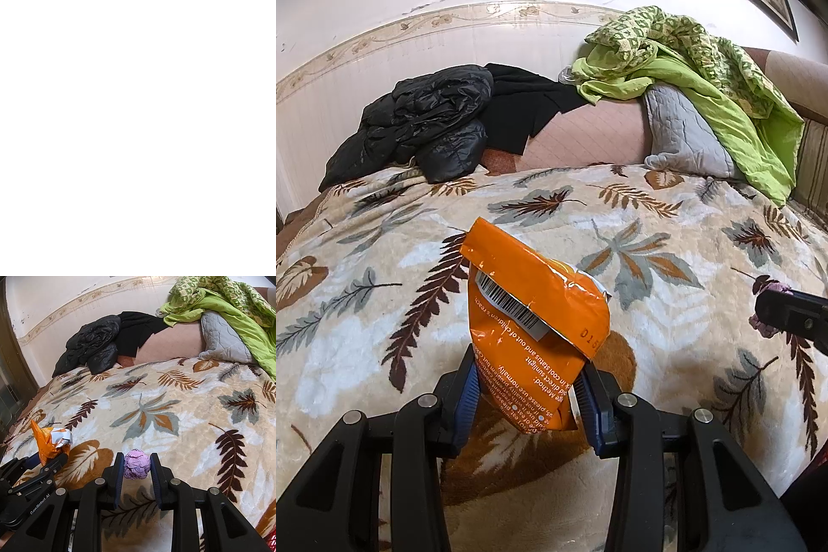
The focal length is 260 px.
Query: Give the depth of the orange snack wrapper near column 534, row 335 relative to the camera.
Result: 8.7 centimetres
Query: Assess if the leaf-patterned blanket near column 329, row 297 is at a larger distance from the camera than the grey pillow near column 686, row 132.
Result: No
Query: The grey pillow near column 686, row 132 and the leaf-patterned blanket near column 329, row 297: distance?
Result: 78.4 centimetres
Query: Is the spot at column 514, row 64 more in the foreground than the black jacket near column 427, row 123?
Result: No
Query: Camera-to-spot at column 426, row 136 range?
Result: 47.8 centimetres
